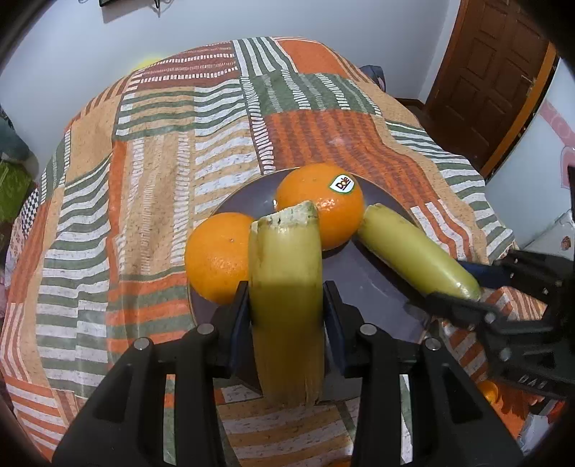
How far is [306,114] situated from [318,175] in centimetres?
16.5

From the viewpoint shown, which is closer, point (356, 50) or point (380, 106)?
point (380, 106)

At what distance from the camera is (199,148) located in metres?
0.244

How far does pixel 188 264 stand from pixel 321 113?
251mm

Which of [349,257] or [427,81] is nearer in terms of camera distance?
[349,257]

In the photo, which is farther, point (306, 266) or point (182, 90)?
point (182, 90)

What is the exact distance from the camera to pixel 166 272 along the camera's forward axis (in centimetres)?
16.2

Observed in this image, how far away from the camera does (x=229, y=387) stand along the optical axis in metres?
0.122

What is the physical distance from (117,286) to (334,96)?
0.361 m

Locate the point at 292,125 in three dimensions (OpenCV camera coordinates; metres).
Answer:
(0.005, -0.130, 0.250)

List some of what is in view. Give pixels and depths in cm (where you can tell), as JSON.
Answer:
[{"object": "stickered orange", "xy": [320, 205]}, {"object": "plate", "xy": [359, 273], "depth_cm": 16.5}]

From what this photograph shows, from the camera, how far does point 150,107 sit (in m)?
0.230

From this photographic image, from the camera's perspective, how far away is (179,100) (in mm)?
253

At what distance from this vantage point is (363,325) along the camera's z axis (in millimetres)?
77

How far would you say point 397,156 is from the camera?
0.242 metres

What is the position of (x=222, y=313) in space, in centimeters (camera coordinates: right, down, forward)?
(-2.8, 3.5, 8.9)

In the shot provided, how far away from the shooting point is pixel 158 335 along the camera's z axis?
0.134 meters

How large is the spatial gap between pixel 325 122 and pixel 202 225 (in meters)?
0.214
